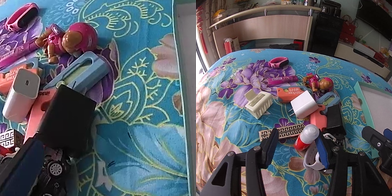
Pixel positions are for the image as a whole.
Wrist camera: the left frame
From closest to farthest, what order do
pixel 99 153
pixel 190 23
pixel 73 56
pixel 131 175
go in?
pixel 131 175
pixel 99 153
pixel 190 23
pixel 73 56

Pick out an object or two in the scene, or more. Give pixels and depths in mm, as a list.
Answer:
- black toy car [46,188]: 152 mm

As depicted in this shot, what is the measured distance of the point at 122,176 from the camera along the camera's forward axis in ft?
0.534

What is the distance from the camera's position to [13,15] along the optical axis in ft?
1.155

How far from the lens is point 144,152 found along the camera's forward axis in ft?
0.545

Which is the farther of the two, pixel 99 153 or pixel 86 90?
pixel 86 90

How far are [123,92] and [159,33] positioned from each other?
0.272 ft

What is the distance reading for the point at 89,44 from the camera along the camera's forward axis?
0.756ft

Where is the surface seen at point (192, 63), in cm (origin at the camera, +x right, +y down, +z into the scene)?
(9.1, -3.3, 18.8)

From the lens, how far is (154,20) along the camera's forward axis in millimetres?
239

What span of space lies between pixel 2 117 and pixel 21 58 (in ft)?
0.312

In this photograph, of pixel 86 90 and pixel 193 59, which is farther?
pixel 86 90

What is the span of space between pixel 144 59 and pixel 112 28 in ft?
0.230

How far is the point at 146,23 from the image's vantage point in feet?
0.791

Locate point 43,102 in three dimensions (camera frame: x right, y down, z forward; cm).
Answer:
(-5.6, 0.5, 21.1)

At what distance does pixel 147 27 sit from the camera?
0.778 feet

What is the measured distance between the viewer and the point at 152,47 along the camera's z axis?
0.717 feet

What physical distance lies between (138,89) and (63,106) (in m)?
0.073
